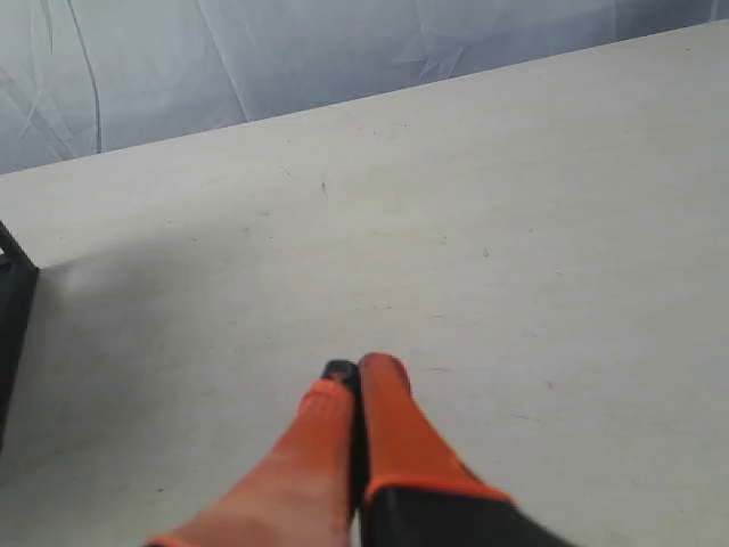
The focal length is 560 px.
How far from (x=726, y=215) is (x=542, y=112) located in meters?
0.216

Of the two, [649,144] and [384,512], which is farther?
[649,144]

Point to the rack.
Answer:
[13,307]

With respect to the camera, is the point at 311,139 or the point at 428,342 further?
the point at 311,139

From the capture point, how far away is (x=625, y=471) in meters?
0.266

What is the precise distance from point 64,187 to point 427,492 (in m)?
0.720

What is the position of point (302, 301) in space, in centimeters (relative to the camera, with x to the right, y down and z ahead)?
(-4.5, 3.8, 41.9)

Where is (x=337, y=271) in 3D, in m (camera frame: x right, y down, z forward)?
(-0.020, 0.017, 0.437)

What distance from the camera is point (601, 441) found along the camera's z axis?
0.281 metres

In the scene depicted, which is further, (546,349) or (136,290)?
(136,290)

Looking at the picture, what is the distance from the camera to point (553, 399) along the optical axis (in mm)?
305

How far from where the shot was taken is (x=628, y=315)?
33.9 centimetres

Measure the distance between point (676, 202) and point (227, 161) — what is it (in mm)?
446

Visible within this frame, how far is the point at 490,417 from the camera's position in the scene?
0.305 m

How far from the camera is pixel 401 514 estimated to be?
0.210 feet

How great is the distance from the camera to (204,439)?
1.105 ft

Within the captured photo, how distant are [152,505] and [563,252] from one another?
0.302m

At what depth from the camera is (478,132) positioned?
55.5cm
